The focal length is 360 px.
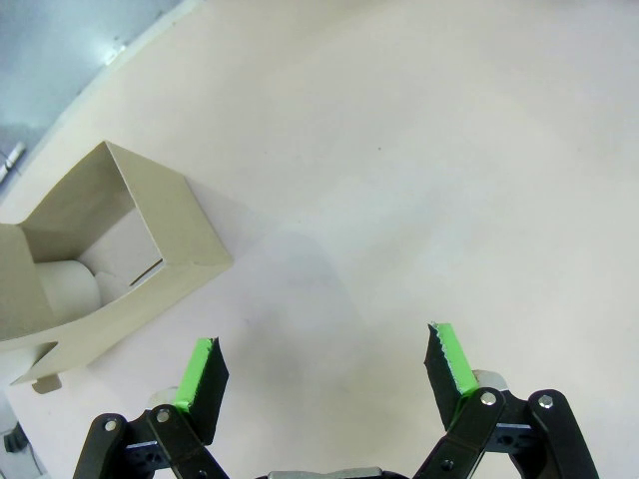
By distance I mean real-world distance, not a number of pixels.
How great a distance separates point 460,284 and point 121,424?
0.697 feet

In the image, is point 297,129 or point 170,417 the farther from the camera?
point 297,129

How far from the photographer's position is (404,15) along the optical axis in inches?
9.82

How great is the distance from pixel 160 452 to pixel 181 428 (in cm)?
1.4

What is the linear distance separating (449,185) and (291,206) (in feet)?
0.366

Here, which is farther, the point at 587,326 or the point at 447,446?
the point at 587,326

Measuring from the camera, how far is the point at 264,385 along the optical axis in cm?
24.6

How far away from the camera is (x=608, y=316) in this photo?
21.0 centimetres

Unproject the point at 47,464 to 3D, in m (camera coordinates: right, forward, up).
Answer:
(-0.314, 0.273, -0.254)

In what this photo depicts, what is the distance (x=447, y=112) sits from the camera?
24.0 cm

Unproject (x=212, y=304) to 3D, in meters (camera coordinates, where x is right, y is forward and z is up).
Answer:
(-0.079, 0.255, -0.044)

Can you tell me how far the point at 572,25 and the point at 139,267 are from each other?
436 millimetres

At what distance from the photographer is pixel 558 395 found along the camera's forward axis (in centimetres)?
8.7

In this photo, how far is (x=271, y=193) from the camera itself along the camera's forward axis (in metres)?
0.254

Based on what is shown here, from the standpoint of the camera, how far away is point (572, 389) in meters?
0.211

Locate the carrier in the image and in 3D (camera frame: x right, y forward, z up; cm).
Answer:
(121, 250), at (-16.4, 26.9, -0.5)

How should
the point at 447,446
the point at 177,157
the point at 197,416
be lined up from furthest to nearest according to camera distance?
1. the point at 177,157
2. the point at 197,416
3. the point at 447,446

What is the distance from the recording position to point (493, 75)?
0.236 meters
